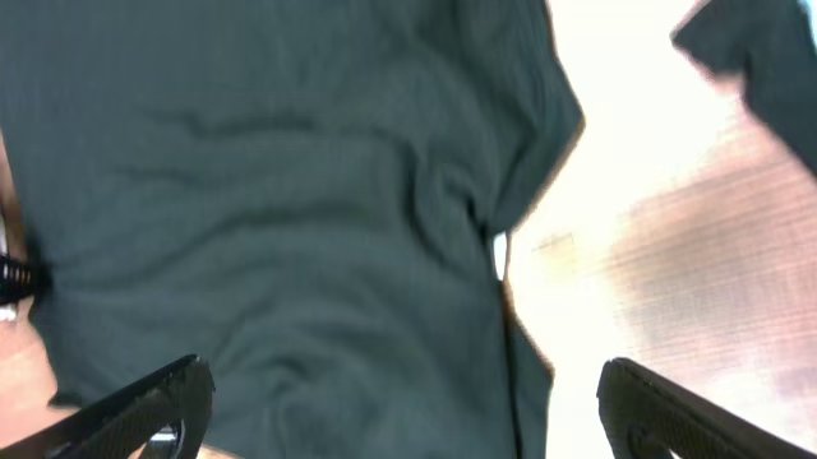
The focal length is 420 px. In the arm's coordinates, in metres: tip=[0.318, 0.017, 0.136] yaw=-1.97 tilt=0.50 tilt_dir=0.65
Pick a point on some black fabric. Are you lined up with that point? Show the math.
Black fabric: pixel (282, 153)
Where the gripper would land: (522, 247)
Offset right in the image ≈ -0.168 m
Offset up in the image ≈ 0.050 m
Image right, in the arm's axes = (cos(yaw), sin(yaw)) = (cos(-1.97), sin(-1.97)) = (-0.389, -0.921)
Image up, in the arm's axes = (-sin(yaw), cos(yaw)) = (0.921, -0.389)
Move = offset right · image right + offset up · image up = -0.168 · (-0.389, -0.921) + 0.050 · (0.921, -0.389) = (0.111, 0.135) m
Goal = tip + move = (0.318, 0.017) + (0.111, 0.135) = (0.429, 0.152) m
Distance to move = √(0.111² + 0.135²) = 0.175 m
Lined up (within 0.02 m)? 0.175 ≥ 0.02, so no
